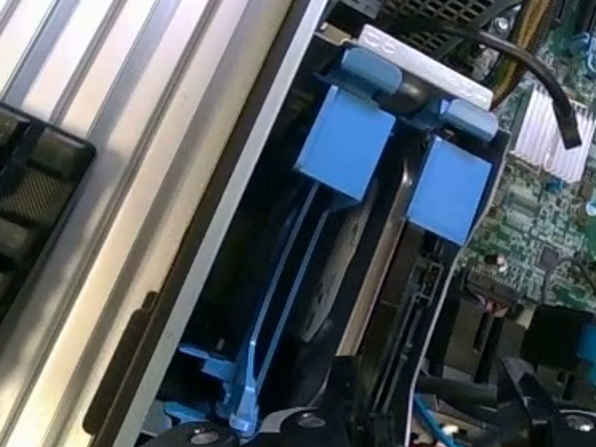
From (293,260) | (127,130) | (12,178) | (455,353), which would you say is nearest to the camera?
(293,260)

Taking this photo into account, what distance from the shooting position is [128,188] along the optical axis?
0.310 meters

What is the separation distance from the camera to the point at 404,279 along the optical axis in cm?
17.5

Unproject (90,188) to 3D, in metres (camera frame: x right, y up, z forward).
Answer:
(-0.095, 0.017, 0.306)

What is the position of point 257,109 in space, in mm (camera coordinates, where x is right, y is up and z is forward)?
(-9, 27, 152)

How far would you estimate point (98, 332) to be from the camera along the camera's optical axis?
0.301 meters

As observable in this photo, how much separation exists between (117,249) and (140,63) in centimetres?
9.1

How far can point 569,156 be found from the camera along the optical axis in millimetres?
323

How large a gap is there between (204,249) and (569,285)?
251 mm

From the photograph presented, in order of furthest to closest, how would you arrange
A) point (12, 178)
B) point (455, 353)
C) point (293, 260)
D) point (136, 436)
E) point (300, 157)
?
point (12, 178)
point (455, 353)
point (293, 260)
point (300, 157)
point (136, 436)

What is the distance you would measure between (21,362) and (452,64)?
9.68 inches

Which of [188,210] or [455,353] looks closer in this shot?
[455,353]

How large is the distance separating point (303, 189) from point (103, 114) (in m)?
0.157

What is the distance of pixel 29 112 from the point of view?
305 mm

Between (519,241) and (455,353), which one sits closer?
(455,353)

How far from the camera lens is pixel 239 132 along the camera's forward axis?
151 mm

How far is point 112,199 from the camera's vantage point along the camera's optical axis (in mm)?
308

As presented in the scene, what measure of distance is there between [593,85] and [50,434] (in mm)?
329

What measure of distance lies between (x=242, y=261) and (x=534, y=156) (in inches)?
7.54

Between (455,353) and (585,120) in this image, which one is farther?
(585,120)

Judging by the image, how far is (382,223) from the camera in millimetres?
182

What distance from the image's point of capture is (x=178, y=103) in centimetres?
31.8

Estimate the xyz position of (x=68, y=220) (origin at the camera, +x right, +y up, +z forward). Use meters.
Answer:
(-0.103, 0.002, 0.301)
